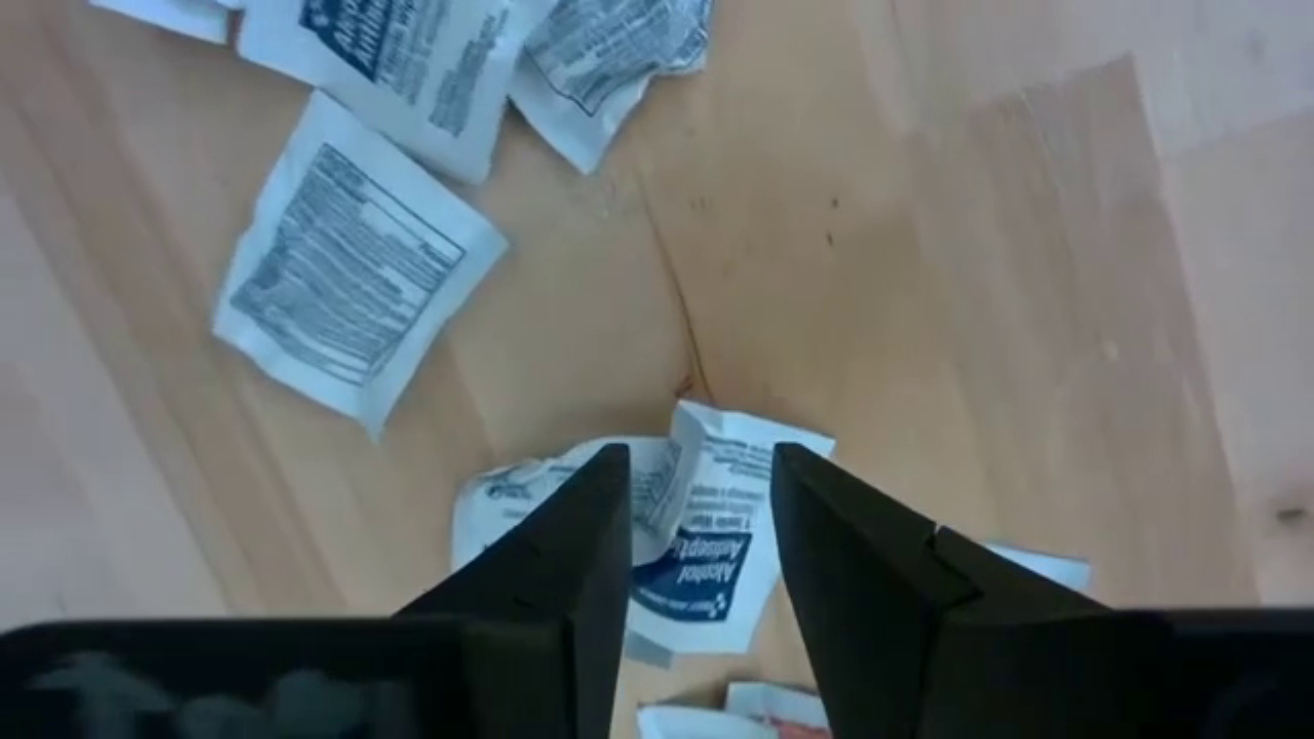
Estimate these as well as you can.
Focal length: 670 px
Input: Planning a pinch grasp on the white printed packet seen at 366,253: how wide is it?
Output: 4.2 cm or so.
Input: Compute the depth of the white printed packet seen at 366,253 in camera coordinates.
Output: About 12.4 cm from the camera.
